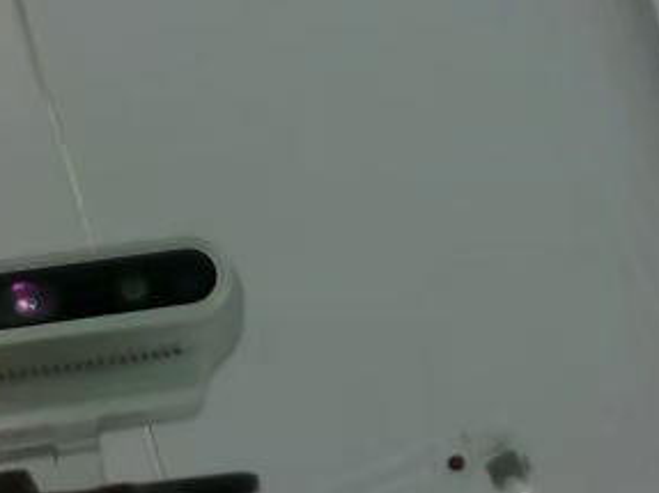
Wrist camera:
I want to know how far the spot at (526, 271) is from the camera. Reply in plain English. From the look of it, the spot at (526, 271) is 82.1 centimeters from the camera.
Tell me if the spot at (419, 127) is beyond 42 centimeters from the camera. Yes
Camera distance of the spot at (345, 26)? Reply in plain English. The camera sees the spot at (345, 26) at a depth of 81.0 centimeters.
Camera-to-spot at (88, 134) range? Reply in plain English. The scene depth at the spot at (88, 134) is 77.9 centimeters.
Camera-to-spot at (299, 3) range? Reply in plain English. Measured from the camera, the spot at (299, 3) is 80.6 centimeters away.
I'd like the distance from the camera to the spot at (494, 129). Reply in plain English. The range from the camera to the spot at (494, 129) is 82.2 centimeters.
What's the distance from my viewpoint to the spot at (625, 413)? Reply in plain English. In this image, the depth of the spot at (625, 413) is roughly 82.5 centimeters.
